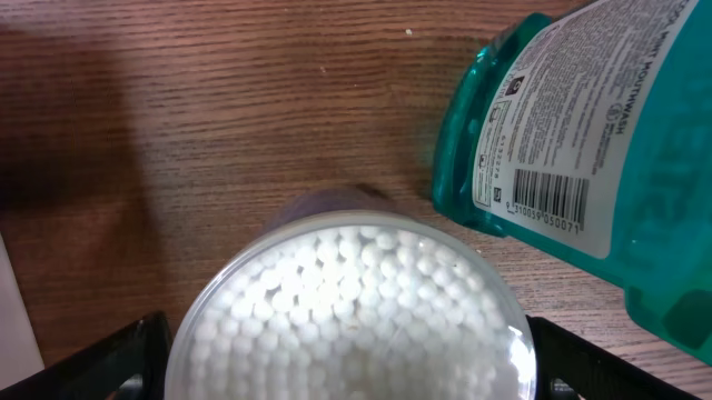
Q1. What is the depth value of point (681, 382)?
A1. The depth is 183 mm.

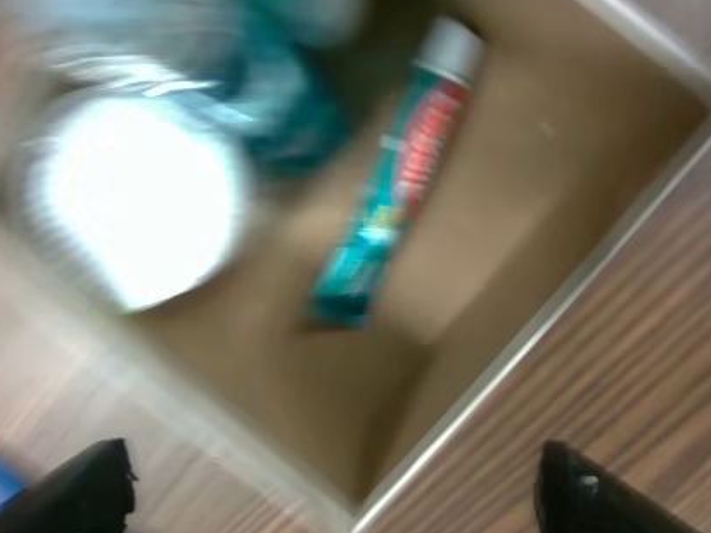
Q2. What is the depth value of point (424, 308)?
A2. The depth is 274 mm.

